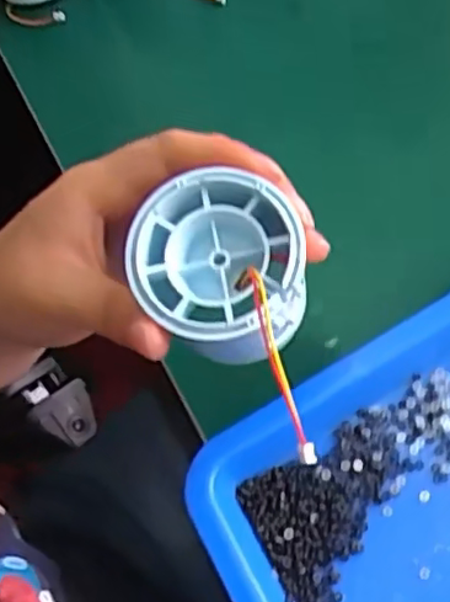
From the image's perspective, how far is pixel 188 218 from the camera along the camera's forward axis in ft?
0.789

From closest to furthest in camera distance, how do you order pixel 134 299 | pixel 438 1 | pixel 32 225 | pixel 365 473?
pixel 134 299, pixel 32 225, pixel 365 473, pixel 438 1

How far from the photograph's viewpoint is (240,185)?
0.777 ft

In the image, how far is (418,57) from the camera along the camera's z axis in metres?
0.443

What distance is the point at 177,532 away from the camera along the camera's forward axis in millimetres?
495

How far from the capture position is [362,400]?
304 millimetres

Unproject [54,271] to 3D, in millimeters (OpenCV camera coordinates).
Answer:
(-57, -10, 262)

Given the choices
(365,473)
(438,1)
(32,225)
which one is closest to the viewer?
(32,225)

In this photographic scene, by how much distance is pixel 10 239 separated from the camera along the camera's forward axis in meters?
0.268

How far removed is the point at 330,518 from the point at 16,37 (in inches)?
13.85

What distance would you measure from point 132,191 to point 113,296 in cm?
3.7

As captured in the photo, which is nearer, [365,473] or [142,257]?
[142,257]

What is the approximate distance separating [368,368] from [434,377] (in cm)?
3.0

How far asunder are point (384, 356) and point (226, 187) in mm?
107

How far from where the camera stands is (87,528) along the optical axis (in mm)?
497

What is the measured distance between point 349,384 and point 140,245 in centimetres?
11.2

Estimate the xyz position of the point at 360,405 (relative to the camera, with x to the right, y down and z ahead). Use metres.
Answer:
(0.057, 0.044, 0.305)

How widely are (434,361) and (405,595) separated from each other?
0.094m

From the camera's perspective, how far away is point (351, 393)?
30.2cm

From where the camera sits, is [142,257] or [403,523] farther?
[403,523]

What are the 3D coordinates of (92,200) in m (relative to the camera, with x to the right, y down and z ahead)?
(-0.044, -0.034, 0.259)

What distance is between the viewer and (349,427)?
1.002ft

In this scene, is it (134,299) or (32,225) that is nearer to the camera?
(134,299)
